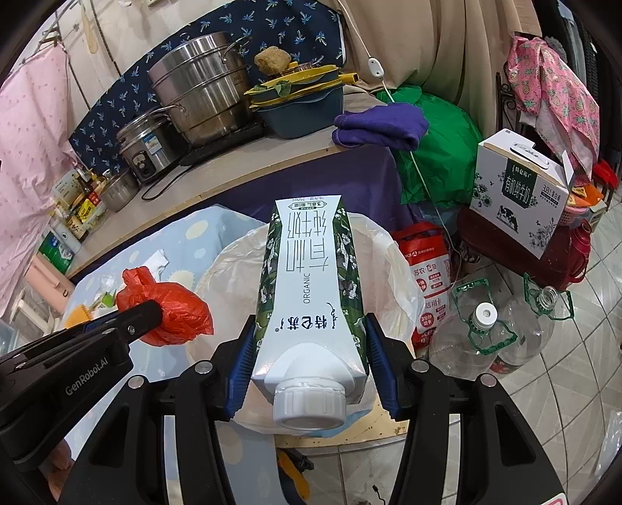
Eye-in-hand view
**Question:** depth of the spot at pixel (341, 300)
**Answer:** 10.1 centimetres

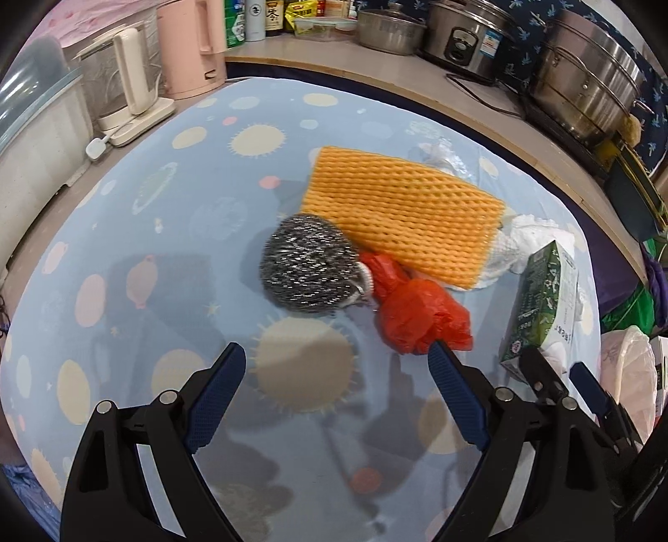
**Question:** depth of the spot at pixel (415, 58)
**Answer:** 47.7 centimetres

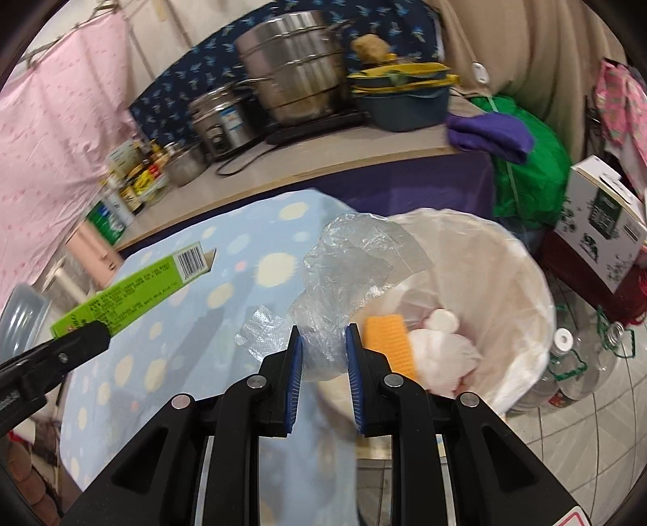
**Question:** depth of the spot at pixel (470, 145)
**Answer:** 34.3 centimetres

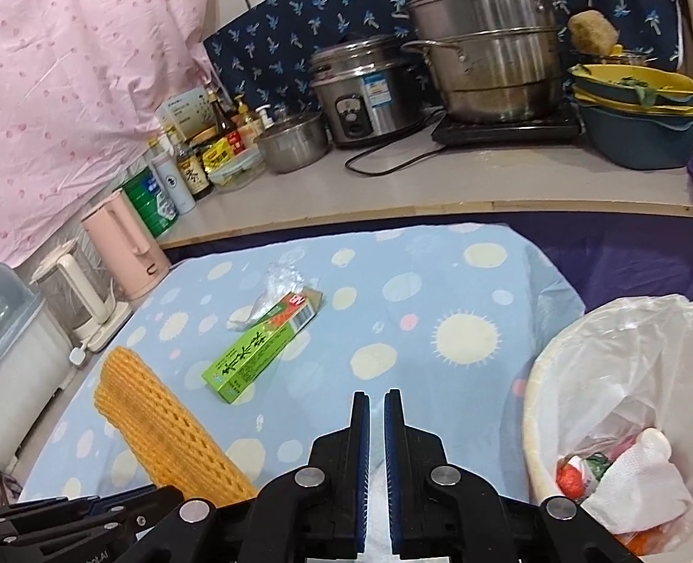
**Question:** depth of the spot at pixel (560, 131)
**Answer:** 52.2 centimetres

